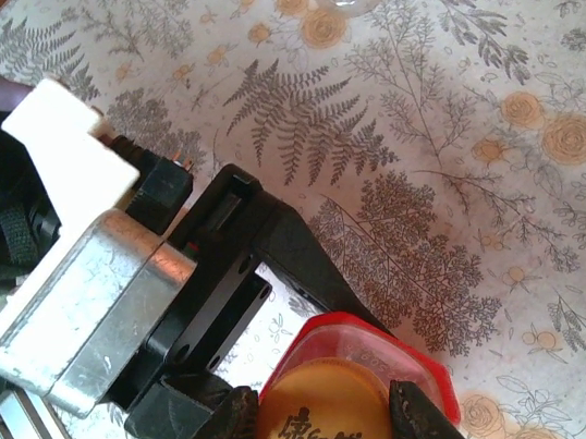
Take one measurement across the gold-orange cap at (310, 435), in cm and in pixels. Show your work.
Real size ≈ 2.8 cm
Opposite edges: (257, 435), (390, 435)
Size in the image = 390 − 257 = 133 px
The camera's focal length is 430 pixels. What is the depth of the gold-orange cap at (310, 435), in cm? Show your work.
Distance = focal length × real size ÷ size in the image = 430 × 2.8 ÷ 133 = 9.1 cm
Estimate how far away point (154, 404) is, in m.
0.140
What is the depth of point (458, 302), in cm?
29.6
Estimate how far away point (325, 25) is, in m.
0.356
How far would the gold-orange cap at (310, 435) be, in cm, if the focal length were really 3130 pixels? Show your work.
Distance = focal length × real size ÷ size in the image = 3130 × 2.8 ÷ 133 = 65.9 cm
